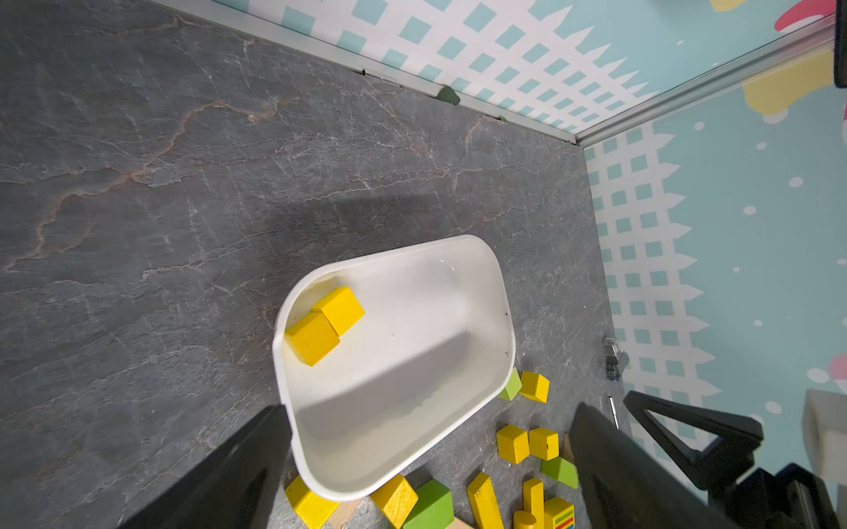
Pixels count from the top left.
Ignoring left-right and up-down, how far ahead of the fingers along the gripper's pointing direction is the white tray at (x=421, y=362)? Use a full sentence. The approach depth from the fingertips to the white tray at (x=421, y=362) is about 18.6 cm.
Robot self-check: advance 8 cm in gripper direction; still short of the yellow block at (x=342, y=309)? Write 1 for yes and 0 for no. 1
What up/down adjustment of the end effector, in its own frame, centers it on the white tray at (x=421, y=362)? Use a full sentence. For the arm to point straight at the white tray at (x=421, y=362), its up/down shift in the gripper frame is 16.3 cm down.
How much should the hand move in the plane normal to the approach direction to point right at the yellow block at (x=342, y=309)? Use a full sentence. The alignment correction needed for the yellow block at (x=342, y=309) in the gripper's frame is 7.4 cm to the left and 6.8 cm down.
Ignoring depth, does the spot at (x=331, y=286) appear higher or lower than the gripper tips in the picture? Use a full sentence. In the picture, the spot at (x=331, y=286) appears higher than the gripper tips.
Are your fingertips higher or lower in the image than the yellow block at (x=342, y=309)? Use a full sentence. In the image, the fingertips appear lower than the yellow block at (x=342, y=309).
